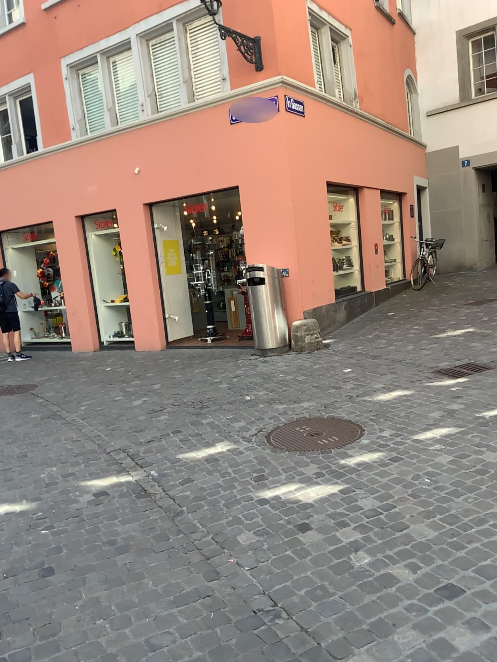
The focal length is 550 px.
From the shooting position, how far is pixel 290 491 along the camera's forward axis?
3.28 meters

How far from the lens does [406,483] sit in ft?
10.2

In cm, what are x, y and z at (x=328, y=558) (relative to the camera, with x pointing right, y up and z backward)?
(36, -104, -250)

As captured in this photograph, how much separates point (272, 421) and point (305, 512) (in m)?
1.74

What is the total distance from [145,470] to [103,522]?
79cm

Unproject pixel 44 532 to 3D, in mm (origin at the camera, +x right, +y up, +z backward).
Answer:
(-1136, -1127, -3049)

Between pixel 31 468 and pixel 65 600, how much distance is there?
6.55 feet

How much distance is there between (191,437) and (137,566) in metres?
1.96

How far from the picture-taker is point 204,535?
9.39 feet

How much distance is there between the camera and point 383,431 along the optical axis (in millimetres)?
4027

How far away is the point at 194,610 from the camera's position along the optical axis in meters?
2.23

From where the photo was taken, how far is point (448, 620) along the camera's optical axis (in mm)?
2002

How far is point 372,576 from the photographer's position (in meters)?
2.31

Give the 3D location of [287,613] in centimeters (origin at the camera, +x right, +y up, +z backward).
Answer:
(15, -111, -216)

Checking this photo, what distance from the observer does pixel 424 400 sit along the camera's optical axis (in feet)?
15.0

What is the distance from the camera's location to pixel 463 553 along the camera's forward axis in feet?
7.78
